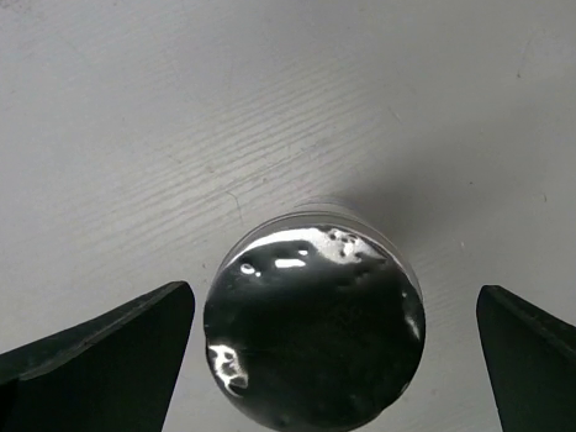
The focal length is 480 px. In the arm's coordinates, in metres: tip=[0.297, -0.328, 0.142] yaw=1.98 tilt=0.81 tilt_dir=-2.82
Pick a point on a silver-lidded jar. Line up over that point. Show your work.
Silver-lidded jar: at (315, 322)
Where the gripper would land: (334, 293)
Offset right in the image ≈ -0.006 m
Offset up in the image ≈ -0.001 m
Image right, in the arm's axes = (cos(yaw), sin(yaw)) = (cos(1.98), sin(1.98)) = (-0.398, 0.917)
Image up, in the arm's axes = (-sin(yaw), cos(yaw)) = (-0.917, -0.398)
Move = offset right × image right + offset up × image up = -0.006 × (-0.398, 0.917) + (-0.001) × (-0.917, -0.398) = (0.003, -0.005) m
New position = tip + move = (0.297, -0.328) + (0.003, -0.005) = (0.300, -0.333) m
Distance to move = √(0.003² + (-0.005)²) = 0.006 m
Lined up to begin with (within 0.02 m)? 0.006 < 0.02, so yes
